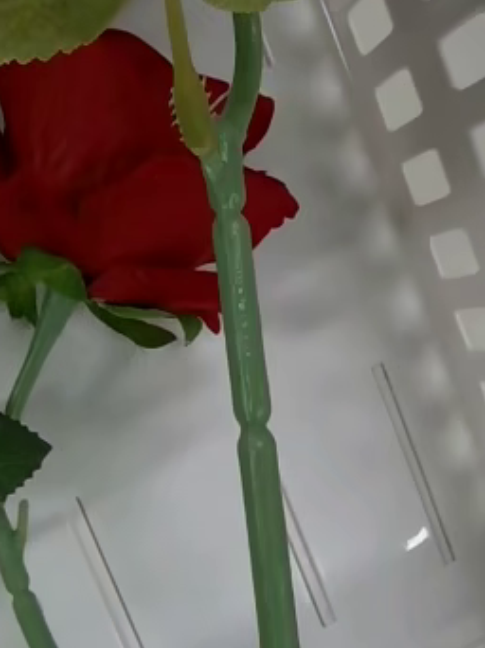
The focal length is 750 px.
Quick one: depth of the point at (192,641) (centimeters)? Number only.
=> 23.4
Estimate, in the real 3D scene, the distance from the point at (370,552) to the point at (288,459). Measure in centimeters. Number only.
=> 4.3
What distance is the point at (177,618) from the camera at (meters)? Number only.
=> 0.233
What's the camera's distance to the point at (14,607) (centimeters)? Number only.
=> 22.2
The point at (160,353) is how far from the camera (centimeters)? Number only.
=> 23.3
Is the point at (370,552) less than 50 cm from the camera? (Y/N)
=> Y
